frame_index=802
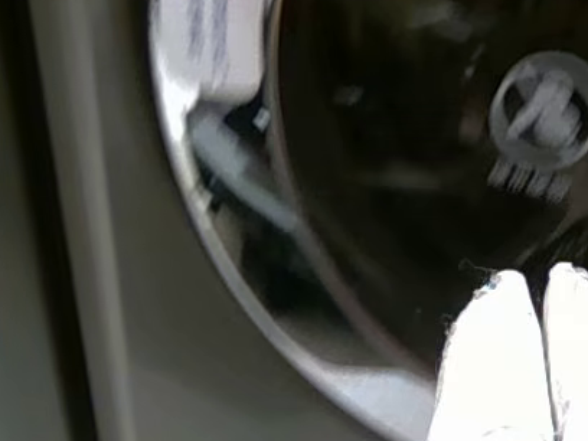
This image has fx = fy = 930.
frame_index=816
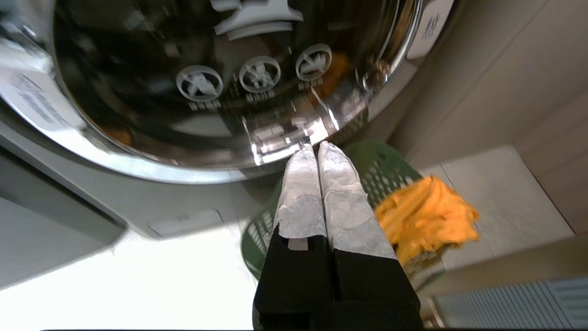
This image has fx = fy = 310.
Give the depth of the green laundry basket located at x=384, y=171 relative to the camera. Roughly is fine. 70 centimetres.
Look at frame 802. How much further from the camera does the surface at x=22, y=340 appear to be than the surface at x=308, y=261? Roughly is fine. 16 centimetres.
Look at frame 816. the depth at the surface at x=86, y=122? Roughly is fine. 34 centimetres.
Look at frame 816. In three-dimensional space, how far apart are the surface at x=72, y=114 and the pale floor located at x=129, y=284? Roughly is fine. 59 centimetres.
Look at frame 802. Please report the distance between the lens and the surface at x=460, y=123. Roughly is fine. 46 centimetres.
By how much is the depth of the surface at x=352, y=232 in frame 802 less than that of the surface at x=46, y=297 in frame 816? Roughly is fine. 24 centimetres.
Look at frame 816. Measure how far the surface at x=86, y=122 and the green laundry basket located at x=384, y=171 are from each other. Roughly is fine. 57 centimetres.
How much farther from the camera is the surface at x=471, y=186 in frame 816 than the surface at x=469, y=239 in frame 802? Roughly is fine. 47 centimetres.
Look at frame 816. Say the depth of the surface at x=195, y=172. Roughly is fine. 50 centimetres.
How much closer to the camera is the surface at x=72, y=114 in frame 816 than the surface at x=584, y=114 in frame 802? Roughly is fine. 12 centimetres.
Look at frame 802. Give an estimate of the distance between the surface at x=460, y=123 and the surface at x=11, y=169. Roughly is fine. 29 centimetres.
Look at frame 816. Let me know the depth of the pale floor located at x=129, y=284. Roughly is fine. 77 centimetres.
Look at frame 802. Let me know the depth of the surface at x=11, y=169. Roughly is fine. 60 centimetres.
